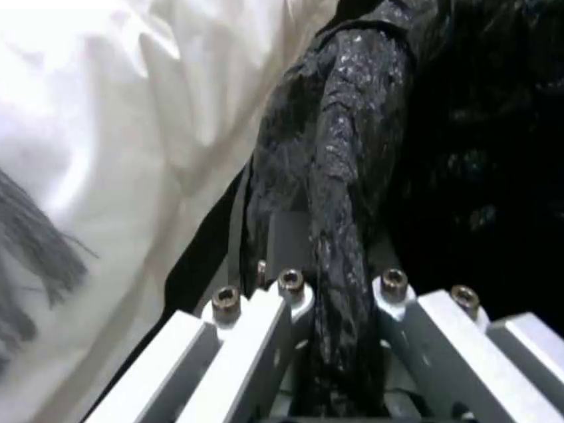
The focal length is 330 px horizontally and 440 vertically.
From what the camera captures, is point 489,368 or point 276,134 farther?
point 276,134

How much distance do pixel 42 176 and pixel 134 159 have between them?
0.070 meters

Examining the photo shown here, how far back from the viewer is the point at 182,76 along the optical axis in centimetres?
32.2

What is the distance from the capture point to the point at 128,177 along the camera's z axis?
0.907ft

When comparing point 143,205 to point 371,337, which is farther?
point 143,205

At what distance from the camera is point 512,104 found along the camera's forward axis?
16.2 centimetres

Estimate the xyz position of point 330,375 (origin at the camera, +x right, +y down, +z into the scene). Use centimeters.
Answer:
(1.4, 3.4, 9.1)

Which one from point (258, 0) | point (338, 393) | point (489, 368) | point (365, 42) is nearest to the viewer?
point (489, 368)

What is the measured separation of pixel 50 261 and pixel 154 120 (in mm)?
121

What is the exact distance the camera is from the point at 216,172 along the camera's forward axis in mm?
393

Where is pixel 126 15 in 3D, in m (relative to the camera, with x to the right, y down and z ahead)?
(-0.135, -0.127, 0.279)

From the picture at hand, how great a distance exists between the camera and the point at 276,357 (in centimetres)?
8.6

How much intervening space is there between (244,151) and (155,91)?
0.488 ft

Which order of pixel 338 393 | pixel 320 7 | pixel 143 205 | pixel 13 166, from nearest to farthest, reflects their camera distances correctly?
pixel 338 393 < pixel 13 166 < pixel 143 205 < pixel 320 7

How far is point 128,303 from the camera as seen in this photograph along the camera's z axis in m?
0.294

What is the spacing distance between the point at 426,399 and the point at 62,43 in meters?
0.286

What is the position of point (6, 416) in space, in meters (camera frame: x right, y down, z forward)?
(-0.188, 0.105, 0.224)

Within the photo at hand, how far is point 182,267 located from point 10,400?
0.177 metres

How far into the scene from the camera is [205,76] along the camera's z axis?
34.4cm

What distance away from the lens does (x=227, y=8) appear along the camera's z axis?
363 millimetres

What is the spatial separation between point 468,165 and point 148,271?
0.274 metres

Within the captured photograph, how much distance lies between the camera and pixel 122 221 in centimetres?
27.2

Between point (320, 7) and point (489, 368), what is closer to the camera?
point (489, 368)
